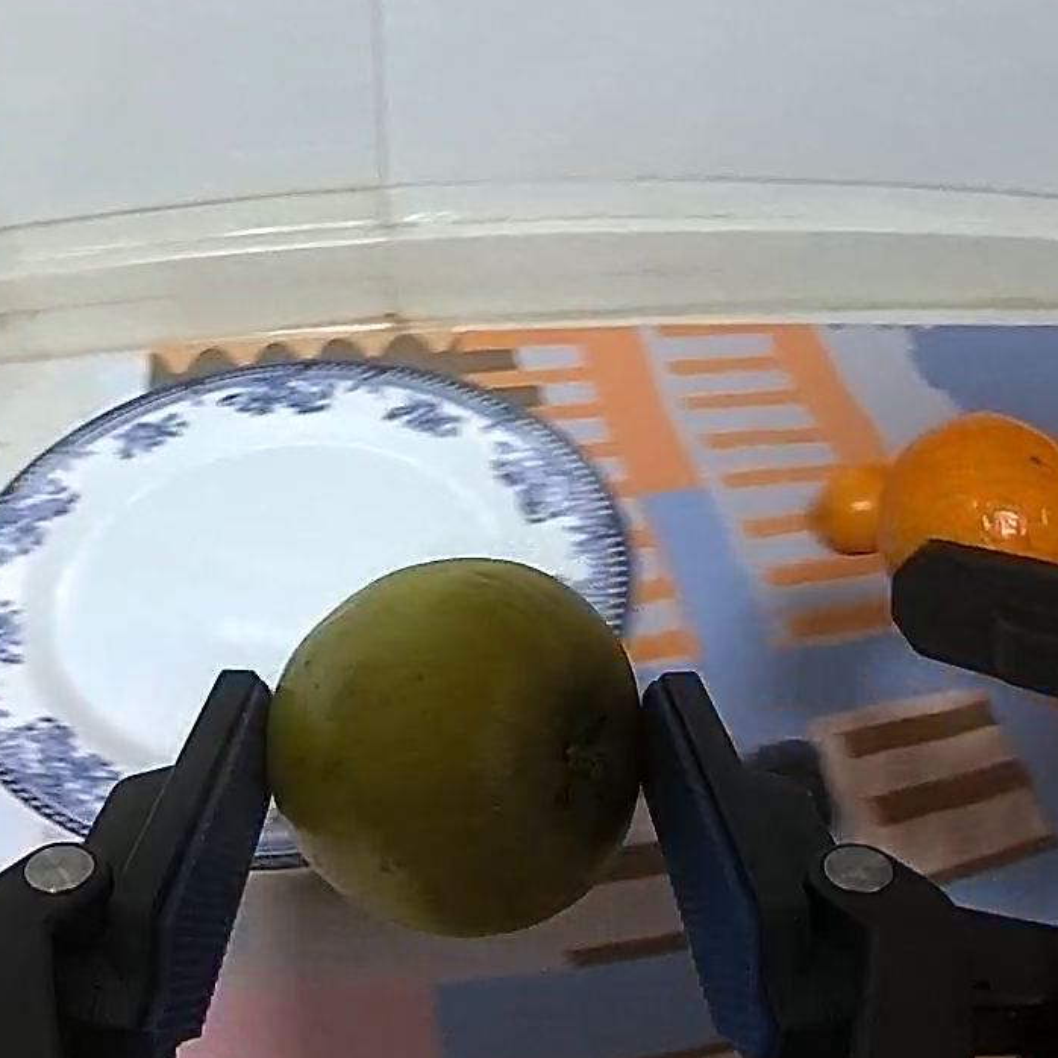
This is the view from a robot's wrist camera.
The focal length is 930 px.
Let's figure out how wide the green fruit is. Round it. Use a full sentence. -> The width across the green fruit works out to 2 inches.
